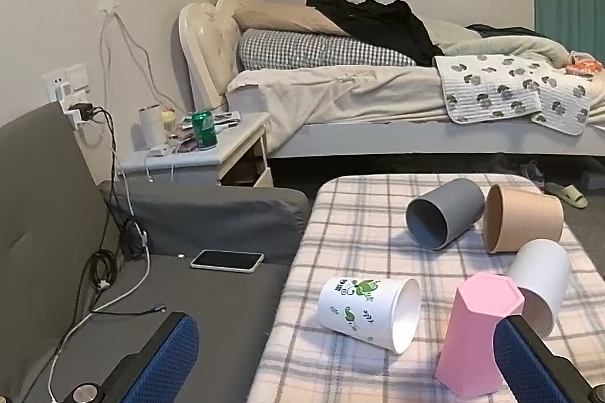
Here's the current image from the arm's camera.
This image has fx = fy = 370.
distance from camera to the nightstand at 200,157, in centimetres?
97.8

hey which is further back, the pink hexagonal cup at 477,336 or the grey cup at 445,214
grey cup

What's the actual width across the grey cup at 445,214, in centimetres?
7.0

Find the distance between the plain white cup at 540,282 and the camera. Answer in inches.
11.5

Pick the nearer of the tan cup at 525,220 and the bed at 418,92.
tan cup

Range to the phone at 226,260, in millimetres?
796

